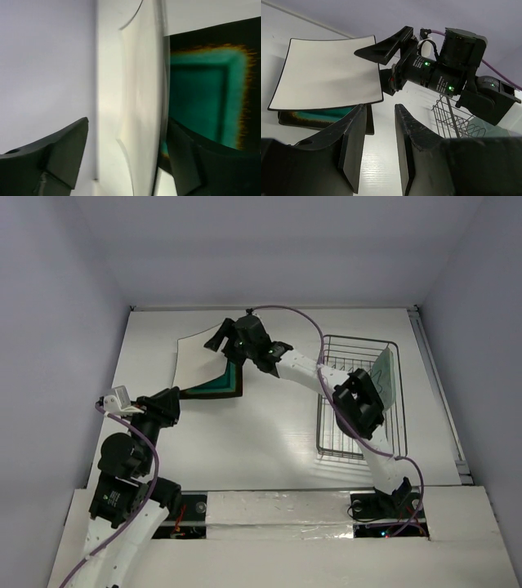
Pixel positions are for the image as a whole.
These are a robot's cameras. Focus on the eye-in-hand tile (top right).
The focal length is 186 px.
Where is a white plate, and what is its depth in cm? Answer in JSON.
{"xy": [328, 72], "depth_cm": 40.3}
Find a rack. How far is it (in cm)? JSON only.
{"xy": [447, 112], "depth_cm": 74.0}
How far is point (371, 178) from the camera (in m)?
0.41
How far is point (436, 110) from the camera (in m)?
0.71
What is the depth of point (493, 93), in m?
0.28
